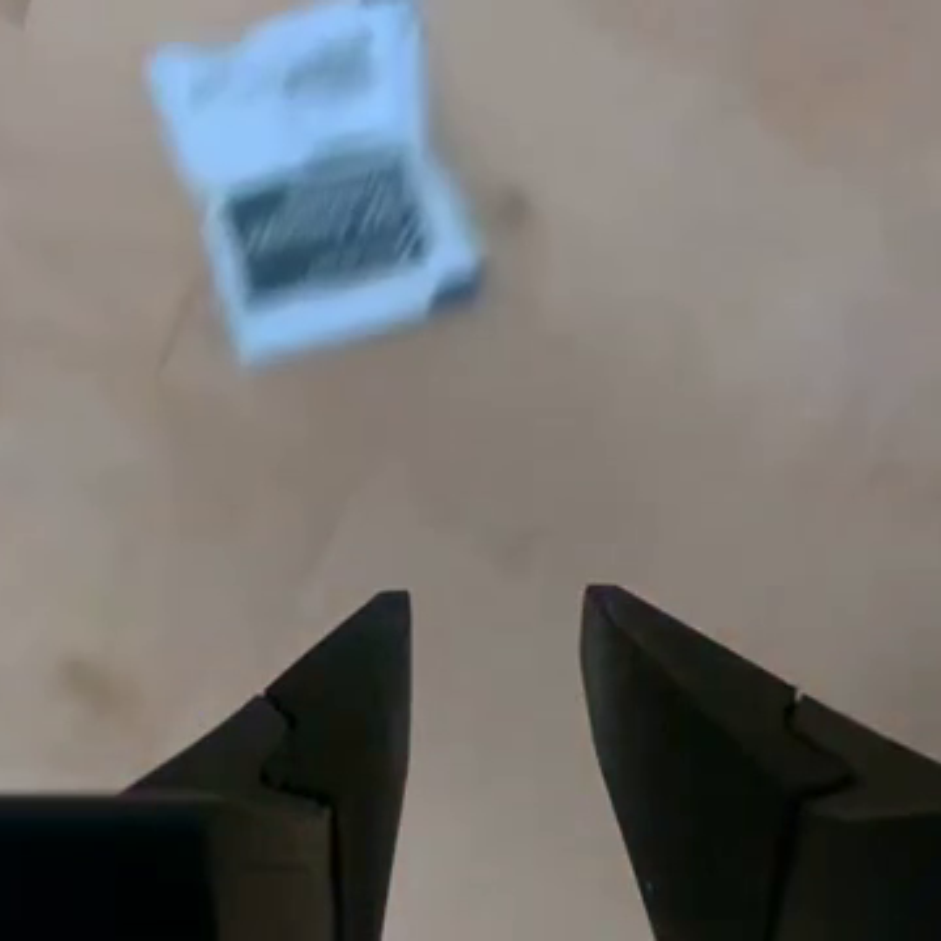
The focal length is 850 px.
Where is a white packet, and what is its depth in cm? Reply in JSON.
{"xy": [341, 236], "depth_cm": 15.2}
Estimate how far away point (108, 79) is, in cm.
14.9
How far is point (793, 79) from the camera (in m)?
0.144
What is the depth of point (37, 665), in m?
0.179
